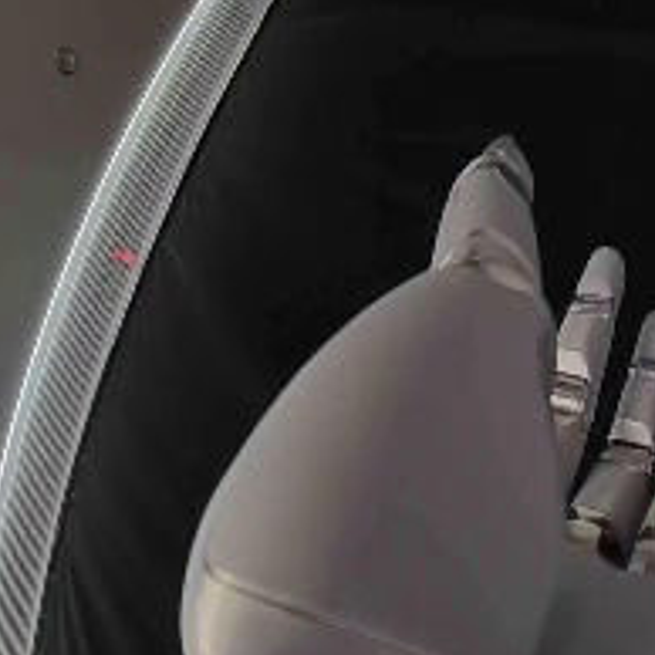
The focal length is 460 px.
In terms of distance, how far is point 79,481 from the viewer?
4.015ft

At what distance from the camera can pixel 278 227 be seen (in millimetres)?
928

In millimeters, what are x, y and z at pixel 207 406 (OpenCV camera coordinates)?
(-241, 126, 920)

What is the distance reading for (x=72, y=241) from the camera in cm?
123.8

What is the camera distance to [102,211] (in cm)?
123.8

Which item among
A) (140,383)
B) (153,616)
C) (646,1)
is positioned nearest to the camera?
(646,1)

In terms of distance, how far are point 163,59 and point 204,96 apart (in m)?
0.164

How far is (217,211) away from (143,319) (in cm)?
31.2

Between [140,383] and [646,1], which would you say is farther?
[140,383]

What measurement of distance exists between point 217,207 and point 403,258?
0.579 meters

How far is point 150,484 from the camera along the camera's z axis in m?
0.988

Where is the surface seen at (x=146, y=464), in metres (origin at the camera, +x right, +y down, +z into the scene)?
(-0.413, 0.245, 1.013)

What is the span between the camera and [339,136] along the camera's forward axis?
2.929 ft

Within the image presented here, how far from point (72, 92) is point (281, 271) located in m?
0.837

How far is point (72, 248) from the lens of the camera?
1238 millimetres

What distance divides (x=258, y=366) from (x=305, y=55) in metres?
0.636

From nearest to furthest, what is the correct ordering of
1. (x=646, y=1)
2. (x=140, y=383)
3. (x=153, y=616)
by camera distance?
(x=646, y=1) → (x=153, y=616) → (x=140, y=383)

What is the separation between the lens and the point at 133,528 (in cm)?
99.5

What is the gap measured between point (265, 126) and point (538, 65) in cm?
67.1

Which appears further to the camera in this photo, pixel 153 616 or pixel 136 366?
pixel 136 366

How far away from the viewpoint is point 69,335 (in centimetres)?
122.1

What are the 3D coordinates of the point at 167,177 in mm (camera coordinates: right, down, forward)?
(-476, -332, 1294)

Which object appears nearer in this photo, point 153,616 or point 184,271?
point 153,616
